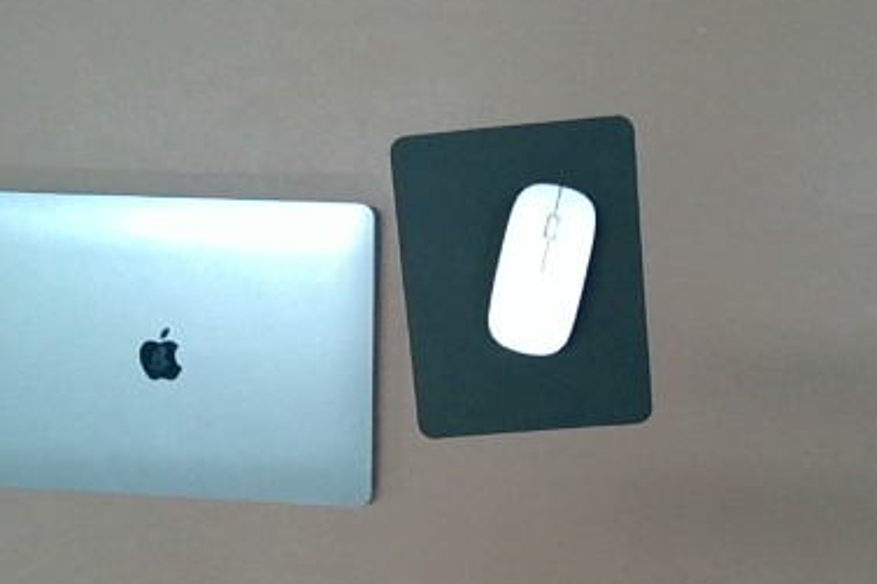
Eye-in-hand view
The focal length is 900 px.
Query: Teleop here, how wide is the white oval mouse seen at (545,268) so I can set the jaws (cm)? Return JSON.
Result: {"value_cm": 5.8}
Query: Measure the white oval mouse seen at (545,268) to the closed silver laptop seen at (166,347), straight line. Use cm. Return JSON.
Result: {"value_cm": 27.1}
